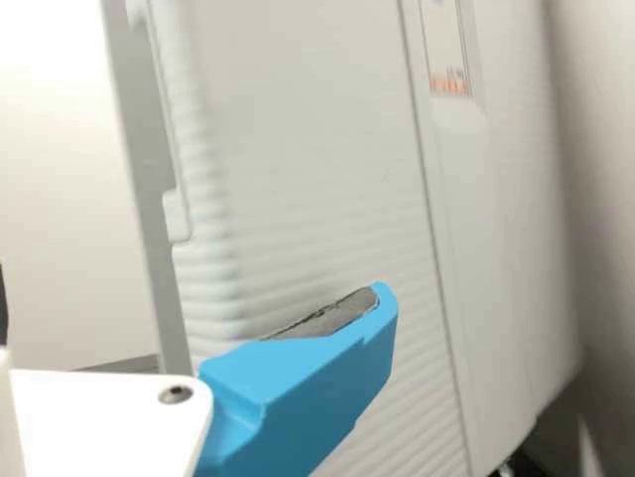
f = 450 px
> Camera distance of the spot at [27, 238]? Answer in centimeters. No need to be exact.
76 cm
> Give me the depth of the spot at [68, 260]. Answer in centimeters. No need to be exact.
77 cm
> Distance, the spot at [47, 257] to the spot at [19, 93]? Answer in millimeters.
274 mm
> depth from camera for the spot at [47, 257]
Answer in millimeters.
764 mm
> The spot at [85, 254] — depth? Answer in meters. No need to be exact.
0.77 m
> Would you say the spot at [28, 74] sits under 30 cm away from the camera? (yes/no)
no
